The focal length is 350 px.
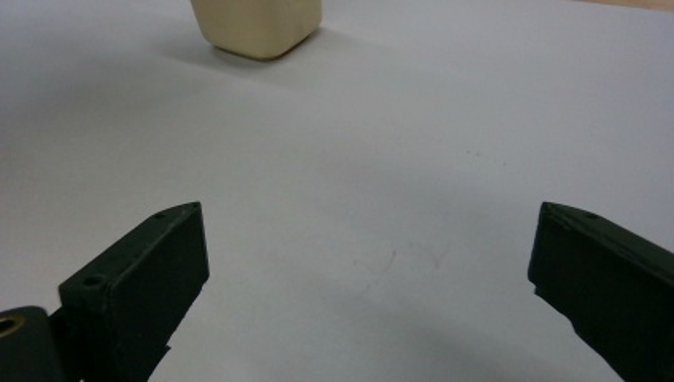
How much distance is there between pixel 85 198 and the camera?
18.4 centimetres

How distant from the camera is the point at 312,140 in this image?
204 millimetres

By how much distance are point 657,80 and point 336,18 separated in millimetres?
243

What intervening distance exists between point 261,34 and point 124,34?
0.169 metres

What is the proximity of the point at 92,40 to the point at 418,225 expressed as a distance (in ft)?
1.120

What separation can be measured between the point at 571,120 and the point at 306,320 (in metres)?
0.189

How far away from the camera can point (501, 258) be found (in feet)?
0.480

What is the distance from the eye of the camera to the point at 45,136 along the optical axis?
22.3 centimetres

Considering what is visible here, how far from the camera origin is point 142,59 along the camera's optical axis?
28.5 cm

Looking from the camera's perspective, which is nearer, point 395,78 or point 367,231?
point 367,231

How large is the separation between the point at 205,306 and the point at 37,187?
0.135m

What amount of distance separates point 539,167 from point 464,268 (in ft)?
0.251

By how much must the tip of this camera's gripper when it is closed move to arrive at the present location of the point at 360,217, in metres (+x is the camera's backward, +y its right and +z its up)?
(-0.053, 0.002, -0.006)

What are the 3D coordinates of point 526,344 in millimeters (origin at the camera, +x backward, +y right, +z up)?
(-123, 68, -55)

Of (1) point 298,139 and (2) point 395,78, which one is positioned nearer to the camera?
(1) point 298,139

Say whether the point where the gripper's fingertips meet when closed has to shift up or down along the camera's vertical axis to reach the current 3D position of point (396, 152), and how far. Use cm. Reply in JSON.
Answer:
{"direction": "up", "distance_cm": 2.8}

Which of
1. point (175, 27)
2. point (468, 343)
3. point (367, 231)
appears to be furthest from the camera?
point (175, 27)

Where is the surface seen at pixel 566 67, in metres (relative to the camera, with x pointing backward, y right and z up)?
(-0.239, 0.160, 0.086)

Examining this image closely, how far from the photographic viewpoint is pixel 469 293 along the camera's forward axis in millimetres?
137

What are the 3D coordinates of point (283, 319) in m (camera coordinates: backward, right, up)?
(-0.135, -0.021, -0.050)

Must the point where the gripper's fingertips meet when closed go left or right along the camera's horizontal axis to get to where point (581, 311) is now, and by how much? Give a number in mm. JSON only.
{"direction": "right", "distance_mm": 45}

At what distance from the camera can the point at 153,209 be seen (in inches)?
6.93

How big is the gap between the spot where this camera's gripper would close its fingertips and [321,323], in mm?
51

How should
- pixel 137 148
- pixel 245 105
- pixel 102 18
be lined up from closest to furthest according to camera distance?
1. pixel 137 148
2. pixel 245 105
3. pixel 102 18

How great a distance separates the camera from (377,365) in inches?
4.80

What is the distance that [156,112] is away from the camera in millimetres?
234

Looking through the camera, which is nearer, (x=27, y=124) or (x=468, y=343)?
(x=468, y=343)
